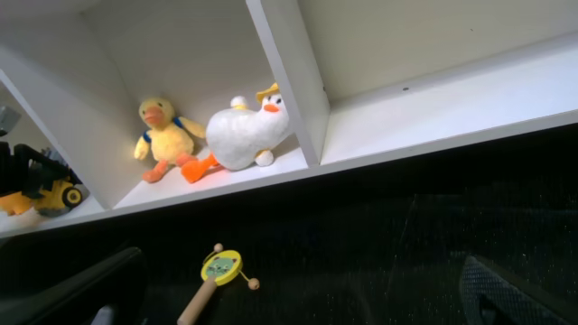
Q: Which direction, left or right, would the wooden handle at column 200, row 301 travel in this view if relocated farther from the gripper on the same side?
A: Left
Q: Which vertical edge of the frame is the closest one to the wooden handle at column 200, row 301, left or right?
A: Left
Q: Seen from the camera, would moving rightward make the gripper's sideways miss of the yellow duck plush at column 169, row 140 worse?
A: Yes
